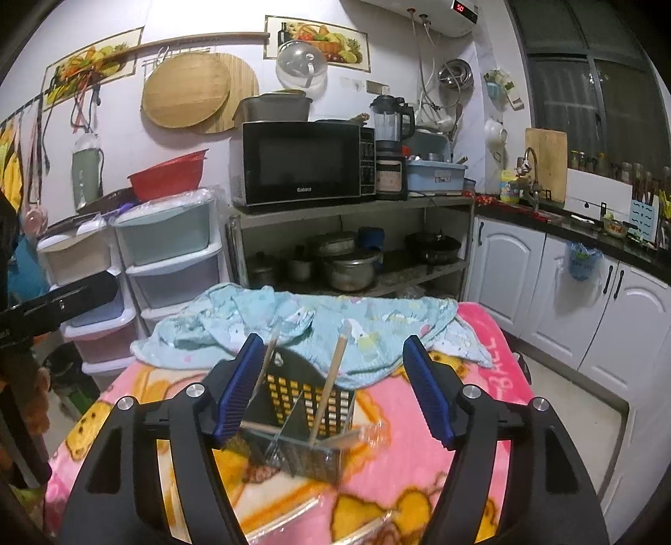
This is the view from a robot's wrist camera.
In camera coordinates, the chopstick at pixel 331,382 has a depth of two hundred forty-six millimetres.
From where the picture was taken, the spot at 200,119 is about seven hundred eighty-four millimetres away.
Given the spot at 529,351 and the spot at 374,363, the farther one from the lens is the spot at 529,351.
